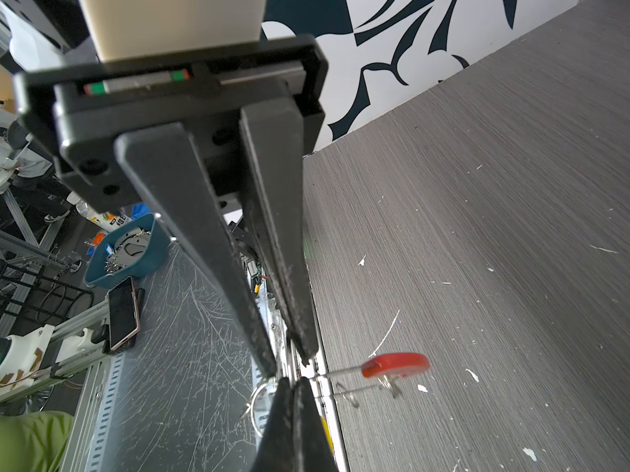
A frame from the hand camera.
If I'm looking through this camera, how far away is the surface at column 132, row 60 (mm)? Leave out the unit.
83

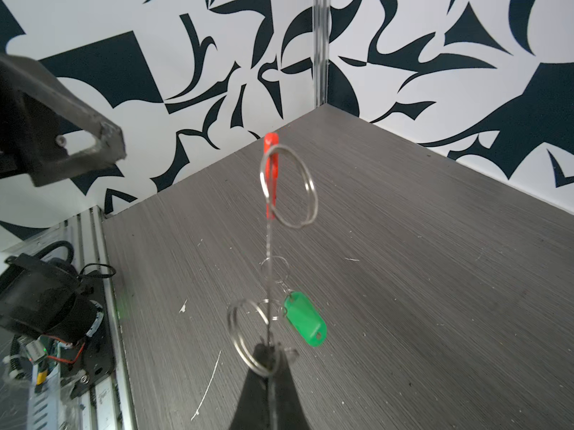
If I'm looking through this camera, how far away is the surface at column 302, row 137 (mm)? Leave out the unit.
679

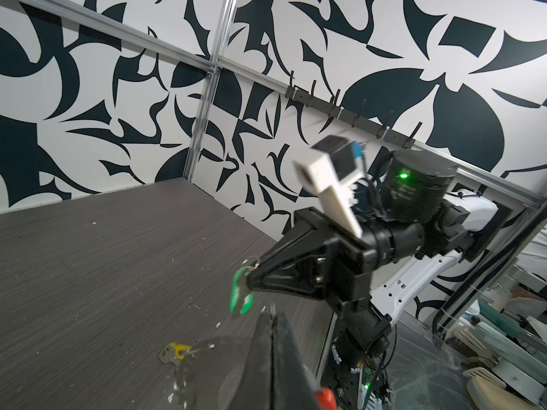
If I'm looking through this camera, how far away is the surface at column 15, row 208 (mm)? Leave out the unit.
529

